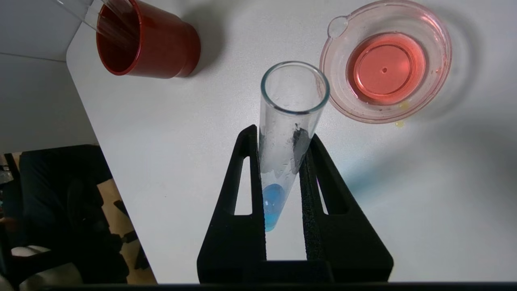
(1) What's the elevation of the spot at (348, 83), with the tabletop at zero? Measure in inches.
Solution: 0.0
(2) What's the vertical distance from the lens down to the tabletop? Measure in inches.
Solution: 10.2
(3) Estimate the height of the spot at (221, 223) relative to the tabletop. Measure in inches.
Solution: 7.9
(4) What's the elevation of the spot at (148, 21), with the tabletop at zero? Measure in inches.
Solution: 3.3
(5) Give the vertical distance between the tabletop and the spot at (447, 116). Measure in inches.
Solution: 0.0
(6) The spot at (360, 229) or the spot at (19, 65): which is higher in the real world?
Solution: spot at (360, 229)
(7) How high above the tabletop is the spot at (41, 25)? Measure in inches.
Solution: 2.1
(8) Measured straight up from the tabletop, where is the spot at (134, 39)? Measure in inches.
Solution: 2.3
